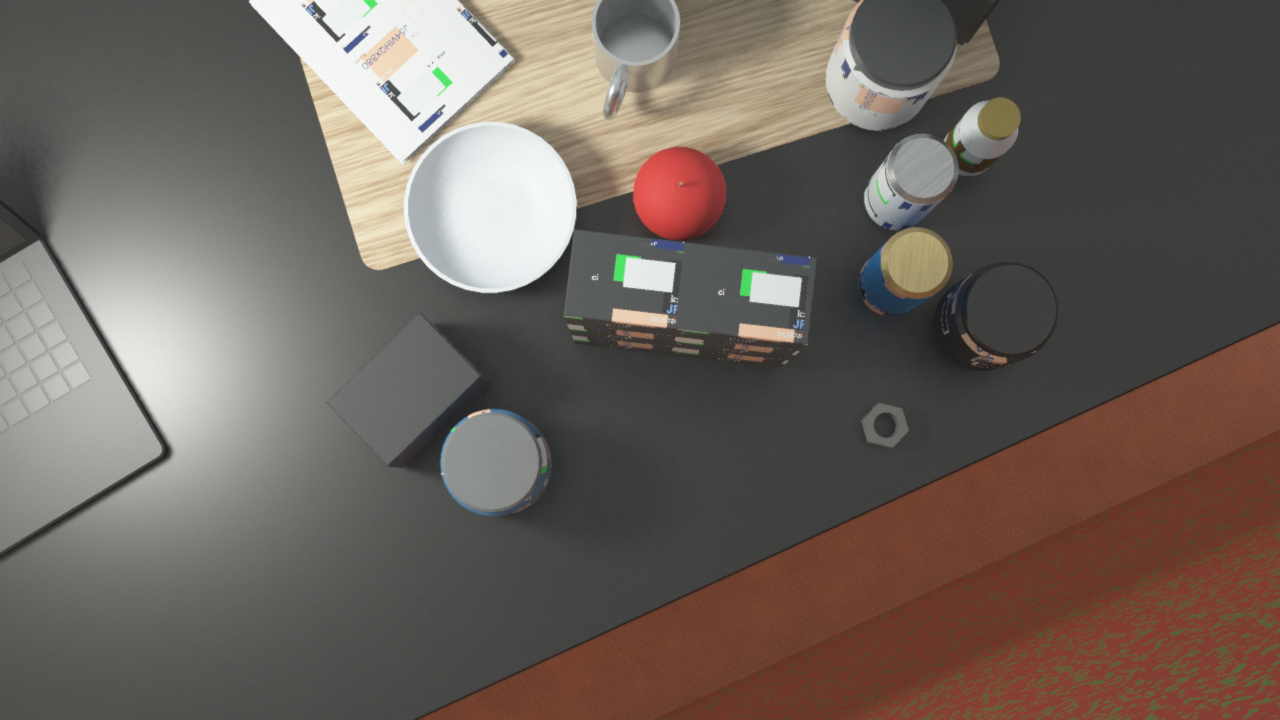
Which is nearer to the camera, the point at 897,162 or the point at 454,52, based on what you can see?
the point at 897,162

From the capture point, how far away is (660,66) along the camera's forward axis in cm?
131.9

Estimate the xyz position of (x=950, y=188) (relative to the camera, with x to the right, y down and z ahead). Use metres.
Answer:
(0.230, -0.127, 1.243)

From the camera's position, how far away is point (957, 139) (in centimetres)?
131.6

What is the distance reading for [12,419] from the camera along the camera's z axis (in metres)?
1.346

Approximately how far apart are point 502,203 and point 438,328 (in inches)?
4.50

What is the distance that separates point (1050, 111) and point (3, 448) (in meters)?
0.893

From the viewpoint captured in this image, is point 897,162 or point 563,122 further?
point 563,122

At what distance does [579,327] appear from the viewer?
121.9 centimetres

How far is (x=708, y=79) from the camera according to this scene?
138.0 cm

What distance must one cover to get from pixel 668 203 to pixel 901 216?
0.181 meters

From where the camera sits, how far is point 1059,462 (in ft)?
7.279

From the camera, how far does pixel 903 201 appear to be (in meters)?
1.253

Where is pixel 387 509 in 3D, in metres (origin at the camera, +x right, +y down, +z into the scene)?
(-0.204, 0.121, 1.355)

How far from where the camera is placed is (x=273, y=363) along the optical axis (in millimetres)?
1364

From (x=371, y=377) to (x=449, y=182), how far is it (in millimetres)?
186
